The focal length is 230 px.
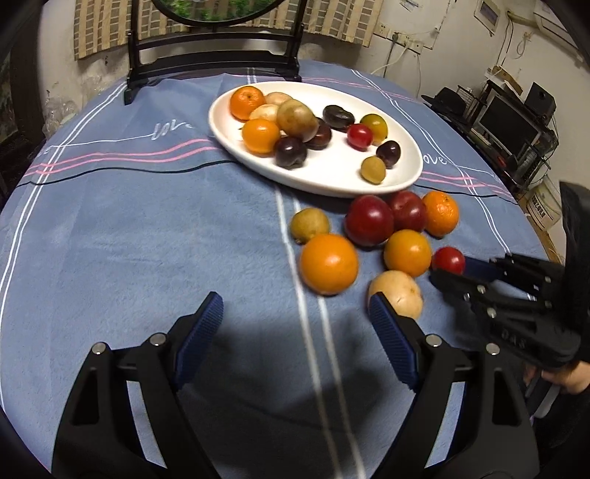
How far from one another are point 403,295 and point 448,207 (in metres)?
0.118

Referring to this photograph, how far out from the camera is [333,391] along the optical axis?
109mm

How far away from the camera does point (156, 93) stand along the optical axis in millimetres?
296

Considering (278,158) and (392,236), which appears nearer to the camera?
(392,236)

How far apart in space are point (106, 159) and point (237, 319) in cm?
22.6

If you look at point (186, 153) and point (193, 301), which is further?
point (186, 153)

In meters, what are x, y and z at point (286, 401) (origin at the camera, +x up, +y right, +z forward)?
(-0.094, -0.005, 0.102)

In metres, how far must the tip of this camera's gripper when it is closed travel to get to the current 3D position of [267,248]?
0.042

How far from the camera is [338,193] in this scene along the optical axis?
0.174 m

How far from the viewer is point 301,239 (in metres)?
0.159

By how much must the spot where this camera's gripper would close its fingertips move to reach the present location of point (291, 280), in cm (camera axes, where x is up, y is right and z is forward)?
(0.4, -0.2, 1.8)

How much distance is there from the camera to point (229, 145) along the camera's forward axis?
0.171 m

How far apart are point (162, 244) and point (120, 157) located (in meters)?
0.140

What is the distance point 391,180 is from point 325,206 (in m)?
0.087

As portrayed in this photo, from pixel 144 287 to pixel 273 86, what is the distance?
31.2 centimetres

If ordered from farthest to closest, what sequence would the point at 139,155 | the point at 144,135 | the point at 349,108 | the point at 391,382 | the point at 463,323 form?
1. the point at 349,108
2. the point at 144,135
3. the point at 139,155
4. the point at 463,323
5. the point at 391,382

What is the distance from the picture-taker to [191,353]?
0.072m

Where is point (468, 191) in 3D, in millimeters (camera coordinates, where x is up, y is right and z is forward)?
(66, 269, 271)

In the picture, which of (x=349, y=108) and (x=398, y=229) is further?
(x=349, y=108)

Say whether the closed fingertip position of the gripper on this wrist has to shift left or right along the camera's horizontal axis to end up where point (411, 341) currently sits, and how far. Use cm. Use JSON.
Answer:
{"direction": "right", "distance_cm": 4.6}

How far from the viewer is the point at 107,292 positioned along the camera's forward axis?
0.112 m

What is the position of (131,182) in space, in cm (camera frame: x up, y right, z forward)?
(4.8, -15.2, 16.8)

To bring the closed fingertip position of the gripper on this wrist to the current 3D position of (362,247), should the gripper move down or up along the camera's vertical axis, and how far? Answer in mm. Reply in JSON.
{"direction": "up", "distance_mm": 24}

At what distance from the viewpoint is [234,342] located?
0.118 metres

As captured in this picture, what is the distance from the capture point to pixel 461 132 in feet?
2.907

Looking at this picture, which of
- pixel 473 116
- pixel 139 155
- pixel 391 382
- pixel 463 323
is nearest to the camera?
pixel 391 382

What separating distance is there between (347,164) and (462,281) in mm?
166
